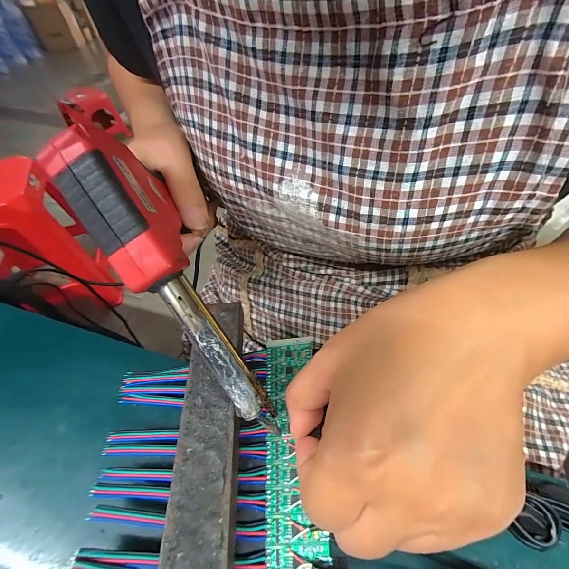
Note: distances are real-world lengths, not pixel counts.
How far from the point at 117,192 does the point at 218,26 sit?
0.099m

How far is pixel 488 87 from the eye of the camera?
4.29 inches

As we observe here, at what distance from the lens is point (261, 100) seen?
0.153 meters

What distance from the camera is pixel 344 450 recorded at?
3.87 inches

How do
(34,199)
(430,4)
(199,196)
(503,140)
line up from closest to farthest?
(430,4)
(503,140)
(199,196)
(34,199)

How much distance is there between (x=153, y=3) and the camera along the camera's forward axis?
5.97 inches

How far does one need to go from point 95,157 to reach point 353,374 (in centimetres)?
14.9

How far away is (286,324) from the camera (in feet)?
0.859

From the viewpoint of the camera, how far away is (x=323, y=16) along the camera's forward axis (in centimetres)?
11.8

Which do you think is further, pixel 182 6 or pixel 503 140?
pixel 182 6

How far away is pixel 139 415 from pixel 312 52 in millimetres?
240

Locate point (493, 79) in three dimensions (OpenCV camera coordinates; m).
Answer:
(0.079, -0.077, 0.107)

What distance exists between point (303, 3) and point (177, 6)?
2.95 inches

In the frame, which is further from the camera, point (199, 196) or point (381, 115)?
point (199, 196)

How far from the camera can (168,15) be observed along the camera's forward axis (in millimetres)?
155

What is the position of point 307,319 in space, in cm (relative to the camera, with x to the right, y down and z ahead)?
(2.0, 3.1, 25.0)

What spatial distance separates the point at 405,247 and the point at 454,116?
6.4 cm

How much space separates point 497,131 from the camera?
0.381ft

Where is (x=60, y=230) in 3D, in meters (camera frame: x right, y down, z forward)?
(-0.721, -0.173, 0.913)

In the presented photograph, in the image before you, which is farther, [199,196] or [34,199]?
[34,199]

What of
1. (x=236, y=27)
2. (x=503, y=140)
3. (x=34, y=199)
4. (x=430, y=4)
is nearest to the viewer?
(x=430, y=4)

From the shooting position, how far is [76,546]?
6.17 inches

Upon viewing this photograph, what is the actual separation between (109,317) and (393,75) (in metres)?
1.058
